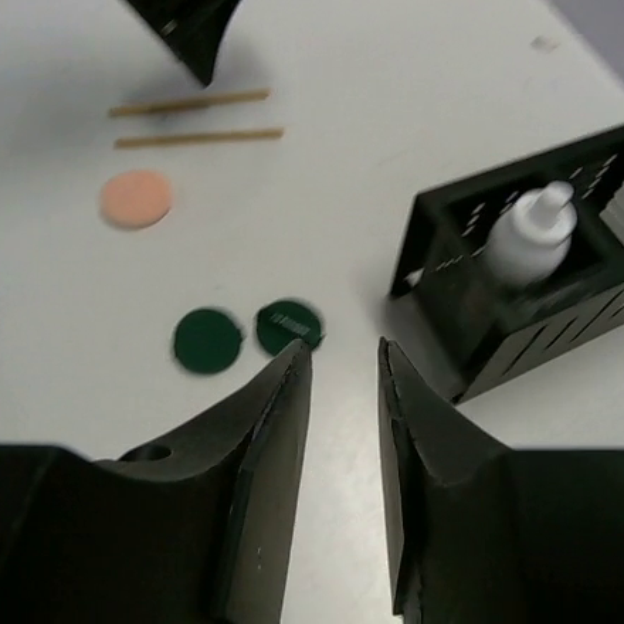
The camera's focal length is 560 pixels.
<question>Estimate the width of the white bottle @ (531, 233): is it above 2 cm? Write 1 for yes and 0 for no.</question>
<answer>1</answer>
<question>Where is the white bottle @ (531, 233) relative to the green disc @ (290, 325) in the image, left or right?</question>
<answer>Right</answer>
